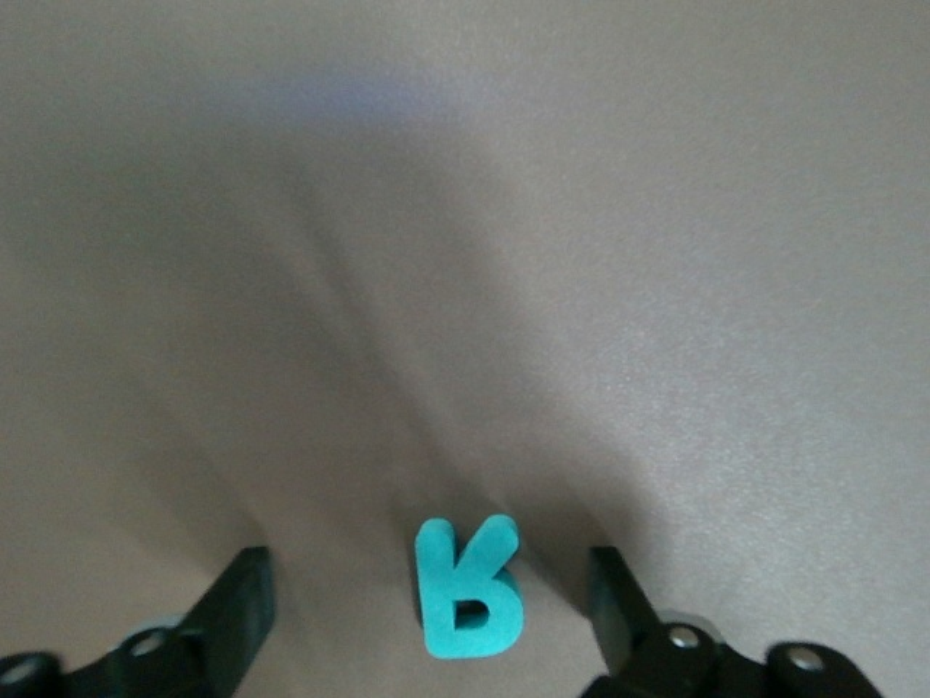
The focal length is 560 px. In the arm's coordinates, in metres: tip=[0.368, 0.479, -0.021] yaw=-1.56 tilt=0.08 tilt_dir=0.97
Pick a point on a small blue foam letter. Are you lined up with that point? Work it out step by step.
Small blue foam letter: pixel (470, 596)
Where the gripper would land: (431, 556)
Error right in the picture ≈ 0.013 m
Error up in the picture ≈ 0.000 m
Picture right, in the arm's axes = (cos(yaw), sin(yaw)) = (cos(-1.56), sin(-1.56)) = (0.011, -1.000)
Picture up, in the arm's axes = (-sin(yaw), cos(yaw)) = (1.000, 0.011)
Move = error right * picture right + error up * picture up = 0.013 * (0.011, -1.000) + 0.000 * (1.000, 0.011) = (0.000, -0.013) m
Target = tip + move = (0.368, 0.479) + (0.000, -0.013) = (0.368, 0.466) m
Length of the move = sqrt(0.000^2 + (-0.013)^2) = 0.013 m
Lined up (within 0.02 m)? 0.013 < 0.02, so yes
